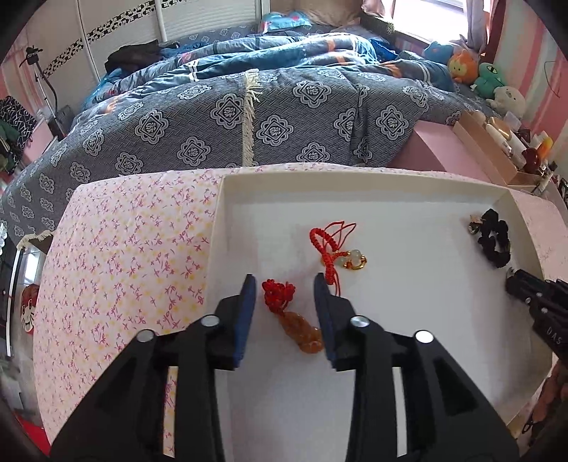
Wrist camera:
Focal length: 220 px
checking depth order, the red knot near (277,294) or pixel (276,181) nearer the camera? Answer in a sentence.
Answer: Between pixel (276,181) and the red knot near (277,294), the nearer to the camera turns out to be the red knot near (277,294).
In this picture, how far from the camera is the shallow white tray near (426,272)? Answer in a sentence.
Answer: The shallow white tray near (426,272) is at a depth of 0.146 m.
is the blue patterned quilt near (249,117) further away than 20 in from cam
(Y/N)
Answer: N
